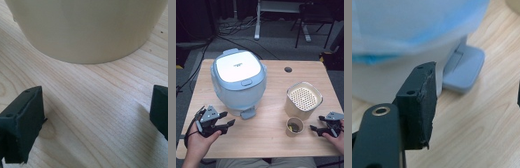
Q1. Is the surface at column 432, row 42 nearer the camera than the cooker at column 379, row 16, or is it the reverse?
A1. The cooker at column 379, row 16

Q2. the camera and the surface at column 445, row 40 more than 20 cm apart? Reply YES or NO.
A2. NO

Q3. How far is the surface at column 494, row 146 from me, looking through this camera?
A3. 20.7 cm

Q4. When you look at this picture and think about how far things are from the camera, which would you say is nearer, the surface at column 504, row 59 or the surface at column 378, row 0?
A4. The surface at column 378, row 0

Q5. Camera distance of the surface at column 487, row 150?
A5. 20.5 cm

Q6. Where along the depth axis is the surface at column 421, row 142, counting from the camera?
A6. 8.7 cm

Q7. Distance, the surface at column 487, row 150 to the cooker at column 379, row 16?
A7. 16.8 cm

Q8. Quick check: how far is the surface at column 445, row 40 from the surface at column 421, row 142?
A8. 8.4 cm

